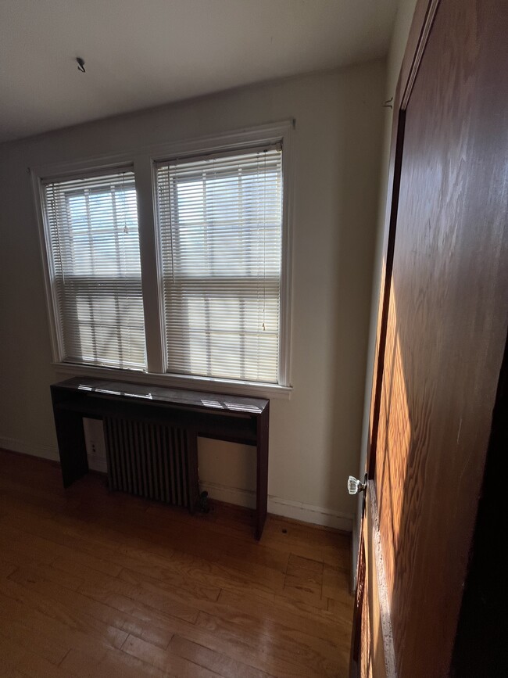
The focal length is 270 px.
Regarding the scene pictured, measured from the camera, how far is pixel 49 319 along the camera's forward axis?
7.54ft

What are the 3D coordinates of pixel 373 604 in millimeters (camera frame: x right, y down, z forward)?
(306, 683, 695)

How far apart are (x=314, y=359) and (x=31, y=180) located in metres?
2.58

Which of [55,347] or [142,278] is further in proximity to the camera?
[55,347]

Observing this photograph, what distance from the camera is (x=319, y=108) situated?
148 cm

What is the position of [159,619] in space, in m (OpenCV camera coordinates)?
(-0.46, 1.37, 1.32)

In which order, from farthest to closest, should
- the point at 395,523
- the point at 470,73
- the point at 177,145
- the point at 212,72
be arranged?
the point at 177,145 → the point at 212,72 → the point at 395,523 → the point at 470,73

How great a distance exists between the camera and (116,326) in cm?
218

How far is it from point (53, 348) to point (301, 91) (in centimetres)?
261

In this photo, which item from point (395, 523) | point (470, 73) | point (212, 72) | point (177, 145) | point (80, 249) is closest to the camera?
point (470, 73)

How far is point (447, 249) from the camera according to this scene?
35cm

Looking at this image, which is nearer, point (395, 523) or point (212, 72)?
point (395, 523)

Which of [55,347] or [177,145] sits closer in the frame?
[177,145]

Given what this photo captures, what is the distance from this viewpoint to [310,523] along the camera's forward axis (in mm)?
1853

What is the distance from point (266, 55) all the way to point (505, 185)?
5.67ft

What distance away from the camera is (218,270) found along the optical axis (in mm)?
1830

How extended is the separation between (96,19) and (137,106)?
578mm

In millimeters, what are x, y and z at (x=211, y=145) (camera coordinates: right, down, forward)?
(-265, -1206, 1682)

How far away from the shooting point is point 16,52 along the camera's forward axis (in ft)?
4.46

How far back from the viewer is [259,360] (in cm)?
185

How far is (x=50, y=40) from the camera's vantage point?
129 cm

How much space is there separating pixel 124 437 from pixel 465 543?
7.10 feet

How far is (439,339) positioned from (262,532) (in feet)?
6.27
